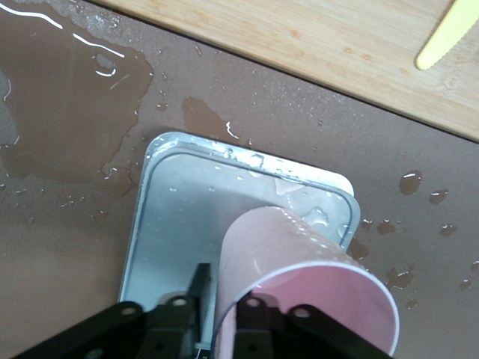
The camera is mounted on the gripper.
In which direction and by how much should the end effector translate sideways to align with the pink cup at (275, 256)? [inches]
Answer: 1.0 in to the right.
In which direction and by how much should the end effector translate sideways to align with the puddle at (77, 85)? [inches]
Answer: 3.8 in to the left.
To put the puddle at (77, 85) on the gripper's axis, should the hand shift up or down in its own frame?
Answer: Up.
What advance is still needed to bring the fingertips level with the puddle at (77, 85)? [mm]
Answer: 33 mm.
